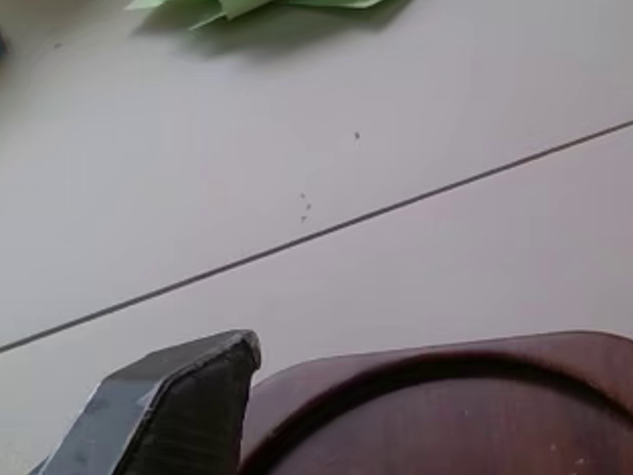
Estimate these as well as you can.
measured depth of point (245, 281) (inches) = 8
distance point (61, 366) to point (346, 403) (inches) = 3
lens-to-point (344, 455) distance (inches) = 6
